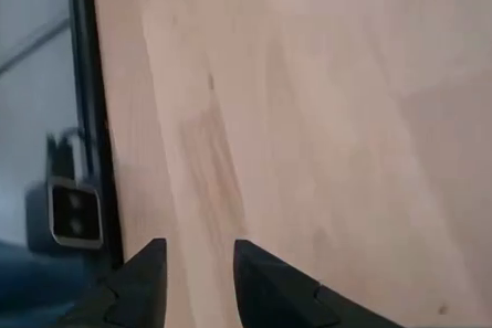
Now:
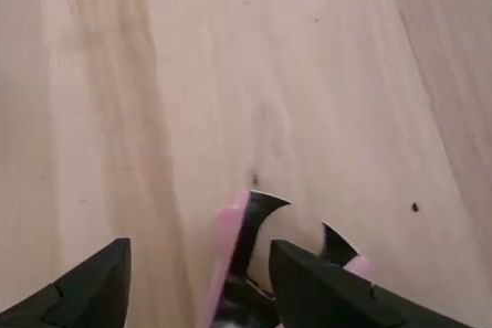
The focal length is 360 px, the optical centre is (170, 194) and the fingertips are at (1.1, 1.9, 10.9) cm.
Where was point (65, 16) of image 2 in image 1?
[183, 176]
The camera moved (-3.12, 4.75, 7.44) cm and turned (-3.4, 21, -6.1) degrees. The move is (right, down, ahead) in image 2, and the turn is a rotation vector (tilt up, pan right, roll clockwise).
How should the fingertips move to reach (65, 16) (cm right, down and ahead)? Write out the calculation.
In image 1: (183, 176)
Lens distortion: small
Corrected for the turn = (183, 176) rotated by (3.4, -21, 6.1) degrees = (50, 147)
Parallax in y = 147 - 16 = 131 px
Pixels from centre = 147 - 194 = -47 px
Depth = (focal length * move down - pixels from centre * move ahead) / parallax = (360 * 4.75 - (-47) * 7.44) / 131 = (1710 - (-349.68)) / 131 = 2059.68 / 131 = 15.7 cm
Right of the camera = (x - centre x) * depth / focal length = (65 - 170) * 15.7 / 360 = -4.6 cm
Down from the camera = (y - centre y) * depth / focal length = (16 - 194) * 15.7 / 360 = -7.8 cm
From the fingertips = (right, down, depth) - fingertips = (-4.6, -7.8, 15.7) - (1.1, 1.9, 10.9) = (-5.7, -9.7, 4.8) cm
Would the fingertips close on that exact spot? no
